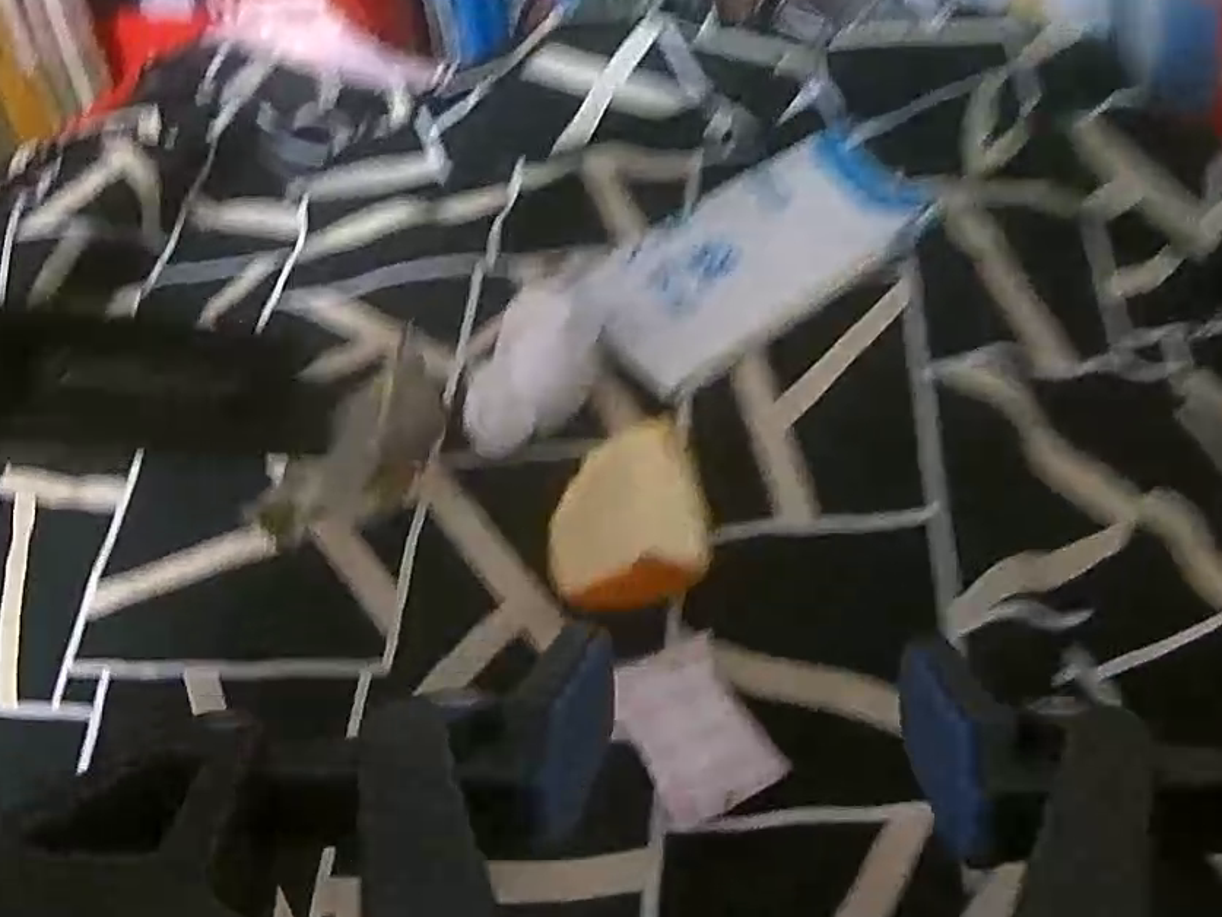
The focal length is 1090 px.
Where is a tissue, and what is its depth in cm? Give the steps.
Pixel: (532, 373)
Edges: (494, 337), (592, 387)
Size in the image = sqrt((592 - 494)**2 + (387 - 337)**2) = 110 px
True size ~ 3.3 cm
Depth = focal length * true size / size in the image = 1090 * 3.3 / 110 = 32.7 cm
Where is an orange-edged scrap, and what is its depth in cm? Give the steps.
Pixel: (634, 533)
Edges: (547, 526), (706, 505)
Size in the image = sqrt((706 - 547)**2 + (526 - 505)**2) = 160 px
True size ~ 4.2 cm
Depth = focal length * true size / size in the image = 1090 * 4.2 / 160 = 28.6 cm
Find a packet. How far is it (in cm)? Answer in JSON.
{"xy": [758, 270], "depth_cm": 35.3}
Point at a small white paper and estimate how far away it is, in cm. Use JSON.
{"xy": [700, 745], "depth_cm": 23.1}
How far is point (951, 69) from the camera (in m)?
0.374
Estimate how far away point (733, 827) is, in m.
0.224
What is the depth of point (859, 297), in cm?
34.2
